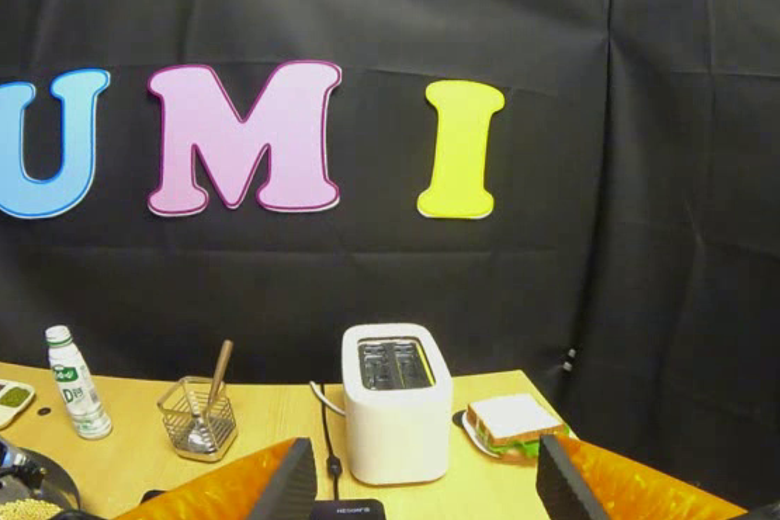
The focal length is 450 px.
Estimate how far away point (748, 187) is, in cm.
70.1
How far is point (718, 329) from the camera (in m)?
0.749
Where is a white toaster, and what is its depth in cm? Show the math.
Location: (395, 368)
Opposite edges: (345, 406), (451, 400)
Apparent size = √((451 - 345)² + (406 - 400)²) = 106 px
True size ≈ 11.5 cm
Distance from the camera = focal length × true size / apparent size = 450 × 11.5 / 106 = 48.8 cm
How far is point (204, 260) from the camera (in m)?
0.797
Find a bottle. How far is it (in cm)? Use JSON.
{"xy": [76, 385], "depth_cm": 46.5}
